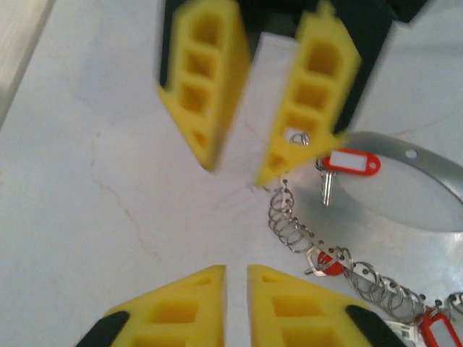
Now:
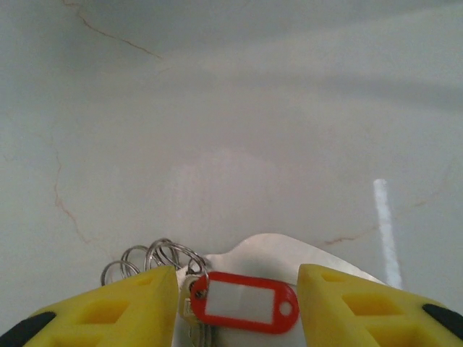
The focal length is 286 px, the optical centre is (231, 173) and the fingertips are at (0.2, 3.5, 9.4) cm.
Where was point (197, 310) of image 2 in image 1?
[326, 162]
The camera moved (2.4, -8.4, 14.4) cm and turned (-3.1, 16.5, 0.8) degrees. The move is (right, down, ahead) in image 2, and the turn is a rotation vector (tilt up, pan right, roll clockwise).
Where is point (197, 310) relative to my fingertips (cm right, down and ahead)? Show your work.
In image 1: (326, 162)
Lens distortion: small
Without the rotation = (326, 162) rotated by (3.1, -16.5, -0.8) degrees = (240, 147)
Parallax in y = 147 - 310 = -163 px
Pixels from centre = 147 - 173 = -26 px
Depth = (focal length × move down - pixels from centre × move ahead) / parallax = (286 × (-8.4) - (-26) × 14.4) / (-163) = (-2402.4 - (-374.4)) / (-163) = -2028 / (-163) = 12.4 cm
Right of the camera = (x - centre x) × depth / focal length = (197 - 231) × 12.4 / 286 = -1.5 cm
Down from the camera = (y - centre y) × depth / focal length = (310 - 173) × 12.4 / 286 = 5.9 cm
From the fingertips = (right, down, depth) - fingertips = (-1.5, 5.9, 12.4) - (0.2, 3.5, 9.4) = (-1.7, 2.4, 3.0) cm
Is that point where the fingertips would close? no
